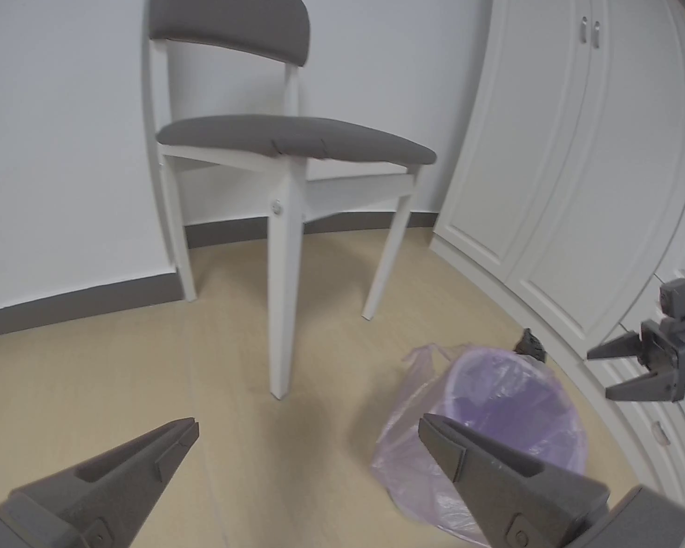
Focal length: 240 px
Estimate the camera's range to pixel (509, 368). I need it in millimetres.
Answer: Approximately 303 millimetres.
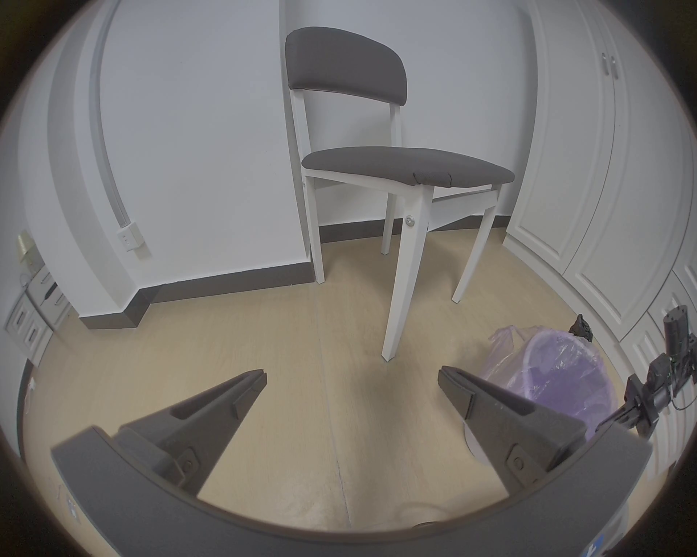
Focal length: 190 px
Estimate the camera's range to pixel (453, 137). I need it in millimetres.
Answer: Approximately 680 millimetres.
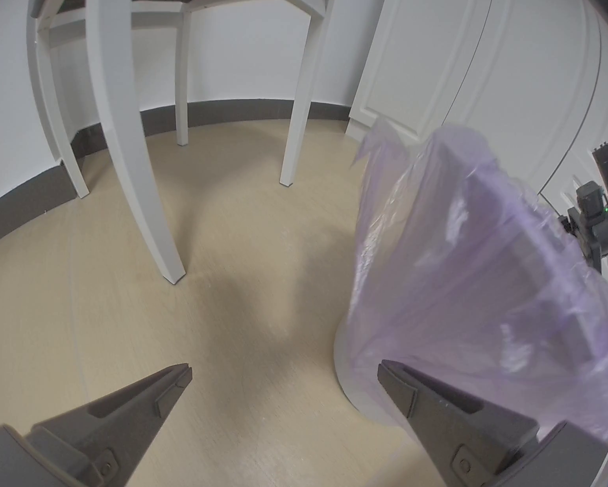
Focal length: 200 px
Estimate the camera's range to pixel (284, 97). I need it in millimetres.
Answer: Approximately 823 millimetres.
